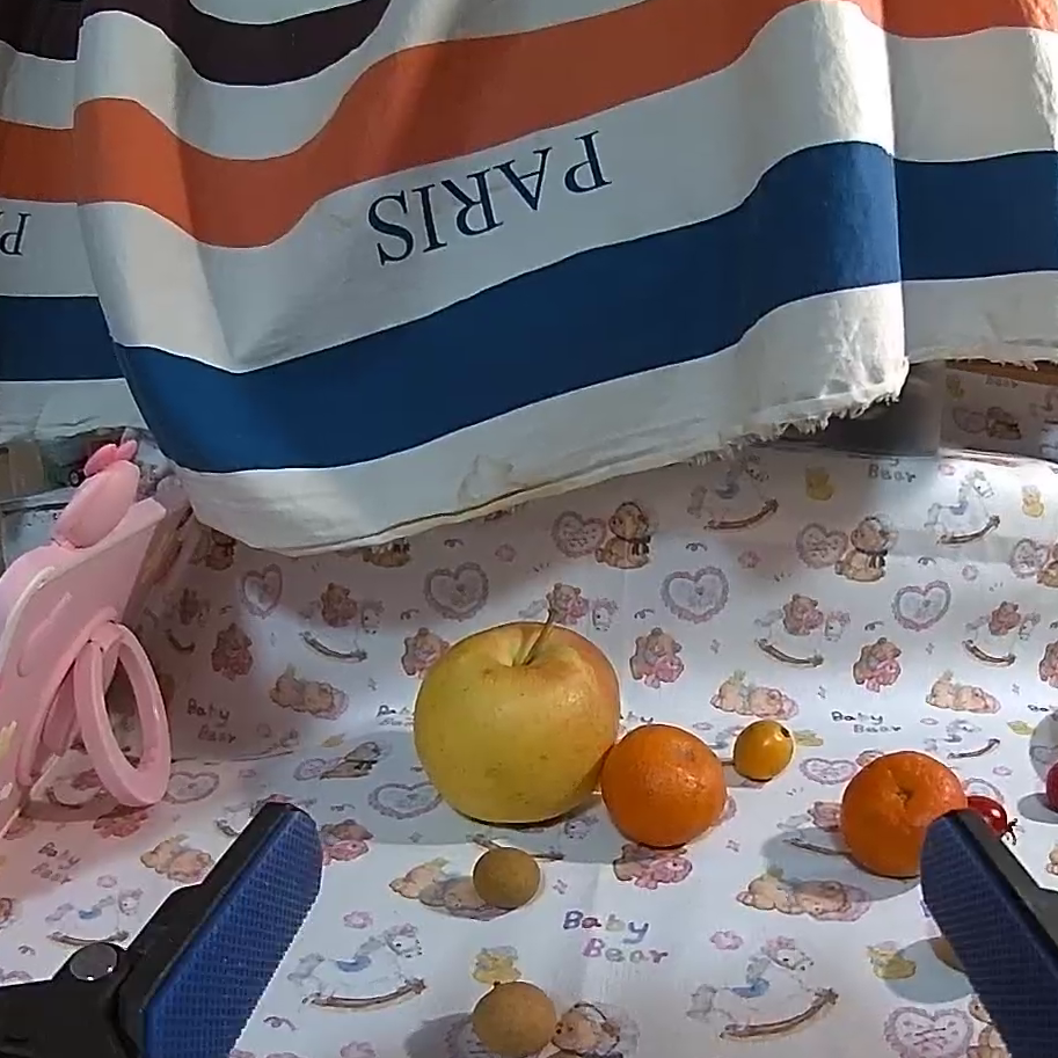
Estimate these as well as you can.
Suppose the robot's fingers can barely span the apple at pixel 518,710. Would they span the tan round fruit at pixel 512,1019?

yes

Subtracting the camera distance of the apple from that of the tan round fruit at pixel 512,1019, is the result positive or negative?

negative

Along a one-metre shelf, which could you line up fewer of, end to end: the apple or the tan round fruit at pixel 512,1019?

the apple

If the true camera distance of the tan round fruit at pixel 512,1019 were mistakenly recorded as the distance of the apple, would the recorded value for the apple be too high or too low?

too low

